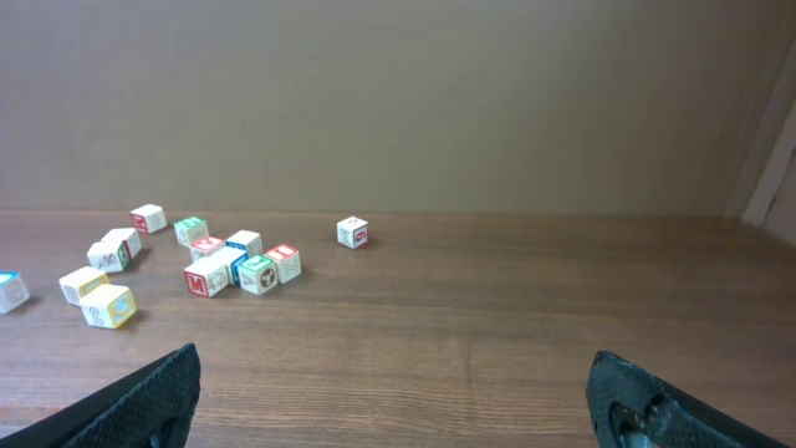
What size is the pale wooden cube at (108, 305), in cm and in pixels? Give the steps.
Actual span: about 4.5 cm
Endpoints: (96, 287), (121, 324)
Span in the image = sqrt((121 - 96)^2 + (324 - 287)^2) = 45 px
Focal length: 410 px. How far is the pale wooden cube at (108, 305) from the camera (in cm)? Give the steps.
Distance = focal length * actual span / span in the image = 410 * 4.5 / 45 = 41.0 cm
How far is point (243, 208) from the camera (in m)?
0.65
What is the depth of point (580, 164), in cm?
61.0
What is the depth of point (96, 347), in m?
0.36
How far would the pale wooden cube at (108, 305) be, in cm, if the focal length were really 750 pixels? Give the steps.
Distance = focal length * actual span / span in the image = 750 * 4.5 / 45 = 75.0 cm
